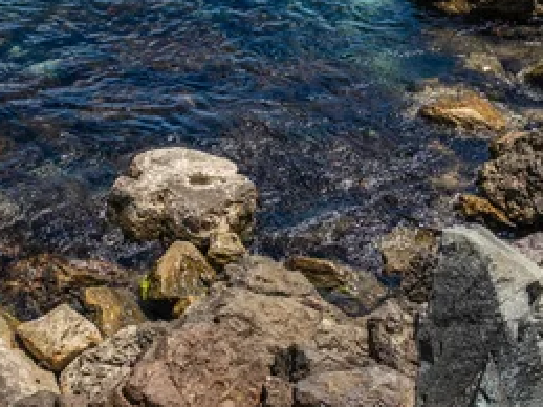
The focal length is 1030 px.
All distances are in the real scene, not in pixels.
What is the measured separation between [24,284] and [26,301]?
1.17ft

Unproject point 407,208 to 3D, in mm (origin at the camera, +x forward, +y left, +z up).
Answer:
(16091, -2093, -88)

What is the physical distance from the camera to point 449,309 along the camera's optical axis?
9.04 m

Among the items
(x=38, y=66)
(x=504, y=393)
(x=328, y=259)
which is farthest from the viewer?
(x=38, y=66)

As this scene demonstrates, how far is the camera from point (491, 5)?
22.6m

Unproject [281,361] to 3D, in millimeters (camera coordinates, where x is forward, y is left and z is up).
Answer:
(11958, -120, -1848)

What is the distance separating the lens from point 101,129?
17867mm

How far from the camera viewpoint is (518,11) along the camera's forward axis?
22538 mm

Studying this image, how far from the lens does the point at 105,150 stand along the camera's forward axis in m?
17.3

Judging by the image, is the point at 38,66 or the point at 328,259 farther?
the point at 38,66

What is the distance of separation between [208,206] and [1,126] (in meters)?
4.77

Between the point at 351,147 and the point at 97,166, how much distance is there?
4.28 meters

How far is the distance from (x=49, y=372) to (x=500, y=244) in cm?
609

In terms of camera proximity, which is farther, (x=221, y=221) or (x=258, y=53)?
(x=258, y=53)

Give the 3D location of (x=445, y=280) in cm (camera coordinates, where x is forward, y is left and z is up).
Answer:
(910, -151, -67)

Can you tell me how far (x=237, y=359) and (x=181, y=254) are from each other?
3.40 metres

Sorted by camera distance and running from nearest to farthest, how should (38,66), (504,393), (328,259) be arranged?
1. (504,393)
2. (328,259)
3. (38,66)

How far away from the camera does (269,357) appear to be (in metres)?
11.9

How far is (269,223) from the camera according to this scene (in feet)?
51.7

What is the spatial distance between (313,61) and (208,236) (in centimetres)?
646

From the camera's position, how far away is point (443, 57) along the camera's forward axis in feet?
68.4

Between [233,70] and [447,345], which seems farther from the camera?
[233,70]

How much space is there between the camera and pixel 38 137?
17.5 metres
